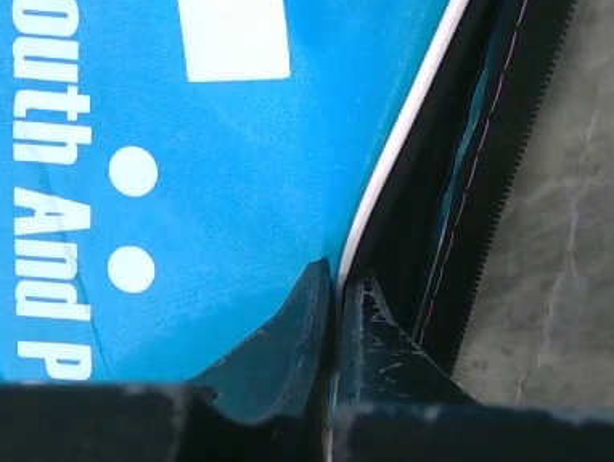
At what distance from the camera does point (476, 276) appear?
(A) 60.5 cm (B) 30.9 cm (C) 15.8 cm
C

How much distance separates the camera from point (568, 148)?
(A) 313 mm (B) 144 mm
B

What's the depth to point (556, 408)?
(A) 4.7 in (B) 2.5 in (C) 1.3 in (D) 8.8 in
C

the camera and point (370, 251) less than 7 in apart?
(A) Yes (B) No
A

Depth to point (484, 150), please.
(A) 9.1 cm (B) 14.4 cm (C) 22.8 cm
B

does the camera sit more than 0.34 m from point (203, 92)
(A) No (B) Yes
A

